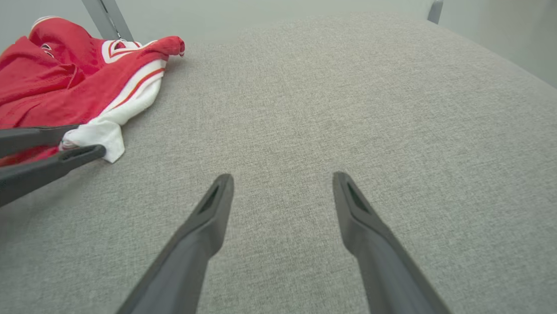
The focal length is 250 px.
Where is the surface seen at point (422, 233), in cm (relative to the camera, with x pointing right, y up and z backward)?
(8.7, -4.7, -15.1)

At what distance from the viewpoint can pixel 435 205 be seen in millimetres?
161

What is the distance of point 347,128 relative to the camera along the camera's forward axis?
20.7 centimetres

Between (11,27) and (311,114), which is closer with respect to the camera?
(311,114)

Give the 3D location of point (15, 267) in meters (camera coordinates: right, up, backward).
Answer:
(-0.172, -0.072, -0.149)

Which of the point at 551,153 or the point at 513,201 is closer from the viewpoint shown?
the point at 513,201

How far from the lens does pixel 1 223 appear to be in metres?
0.169

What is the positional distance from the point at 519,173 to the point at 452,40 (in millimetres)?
216

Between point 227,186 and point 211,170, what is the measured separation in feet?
0.310

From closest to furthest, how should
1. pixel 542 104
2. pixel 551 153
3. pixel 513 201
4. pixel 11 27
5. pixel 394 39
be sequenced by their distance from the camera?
pixel 513 201
pixel 551 153
pixel 542 104
pixel 394 39
pixel 11 27

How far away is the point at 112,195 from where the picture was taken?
178 millimetres

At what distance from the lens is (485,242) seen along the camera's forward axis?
14.6 centimetres

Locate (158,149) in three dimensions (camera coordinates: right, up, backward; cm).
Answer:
(-10.0, 0.6, -20.4)

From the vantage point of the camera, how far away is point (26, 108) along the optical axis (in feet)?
0.694

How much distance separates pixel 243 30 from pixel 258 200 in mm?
317

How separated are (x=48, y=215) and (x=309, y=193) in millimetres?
189

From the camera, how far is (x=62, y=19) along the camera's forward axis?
31.7cm

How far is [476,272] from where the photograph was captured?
0.137 m

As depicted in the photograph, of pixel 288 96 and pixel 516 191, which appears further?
pixel 288 96

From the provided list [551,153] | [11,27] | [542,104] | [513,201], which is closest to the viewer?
[513,201]

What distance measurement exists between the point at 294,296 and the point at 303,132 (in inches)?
4.75

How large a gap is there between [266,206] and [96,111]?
0.622 feet

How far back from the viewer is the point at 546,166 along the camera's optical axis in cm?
17.4
